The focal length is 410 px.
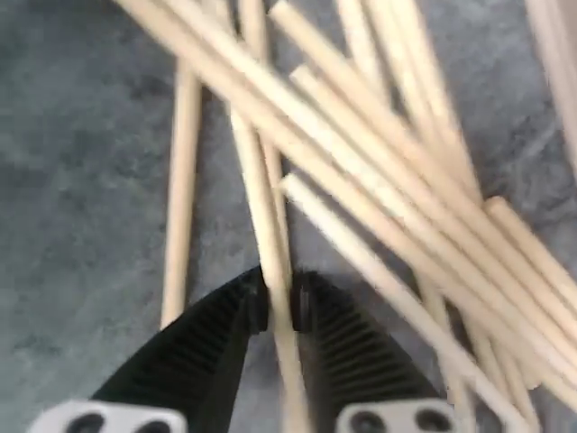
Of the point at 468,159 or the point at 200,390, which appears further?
the point at 468,159

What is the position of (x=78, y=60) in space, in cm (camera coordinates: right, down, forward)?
(-5.5, -4.1, 11.0)

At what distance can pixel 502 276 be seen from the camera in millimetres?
127

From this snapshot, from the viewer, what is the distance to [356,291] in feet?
0.439

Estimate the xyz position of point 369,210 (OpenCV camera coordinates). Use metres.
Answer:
(0.025, -0.001, 0.121)

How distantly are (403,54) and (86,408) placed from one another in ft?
0.369

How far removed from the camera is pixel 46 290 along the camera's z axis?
12.6cm

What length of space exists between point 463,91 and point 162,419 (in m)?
0.113

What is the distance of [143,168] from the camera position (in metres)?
0.118

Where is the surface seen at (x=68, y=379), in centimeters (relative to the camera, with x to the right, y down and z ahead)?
(-6.9, 5.4, 13.2)

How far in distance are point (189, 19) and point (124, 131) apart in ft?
0.115

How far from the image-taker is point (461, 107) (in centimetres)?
12.1

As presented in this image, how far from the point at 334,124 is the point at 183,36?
47 millimetres

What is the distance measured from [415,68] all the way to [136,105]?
79mm

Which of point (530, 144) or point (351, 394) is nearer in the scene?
point (351, 394)

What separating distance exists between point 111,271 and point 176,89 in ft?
0.191

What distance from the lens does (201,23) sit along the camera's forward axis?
10.8 cm

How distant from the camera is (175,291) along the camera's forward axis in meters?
0.125

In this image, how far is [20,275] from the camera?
12.4 cm

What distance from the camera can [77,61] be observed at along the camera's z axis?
11.0 cm

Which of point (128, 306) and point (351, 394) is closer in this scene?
point (351, 394)
